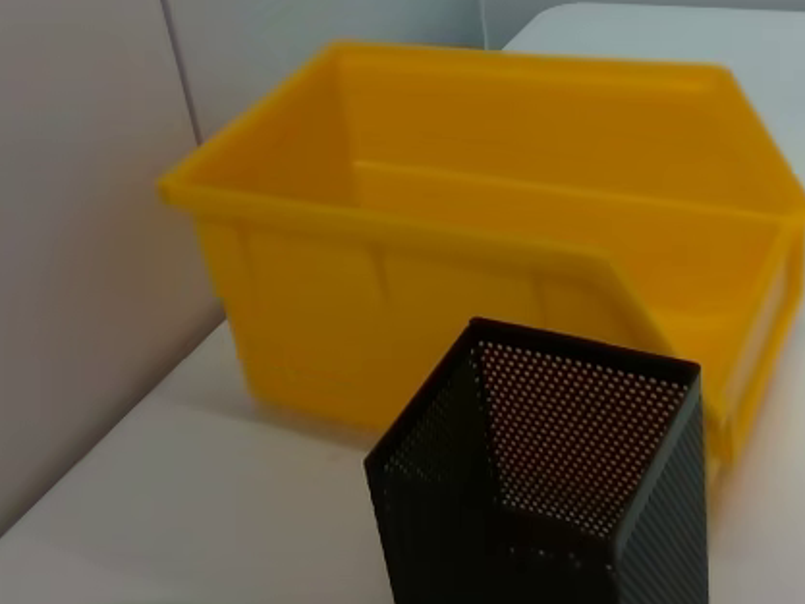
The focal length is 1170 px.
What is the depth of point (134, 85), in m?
0.524
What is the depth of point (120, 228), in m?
0.527
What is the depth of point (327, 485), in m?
0.470
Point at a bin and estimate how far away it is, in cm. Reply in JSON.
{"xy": [408, 193], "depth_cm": 56.1}
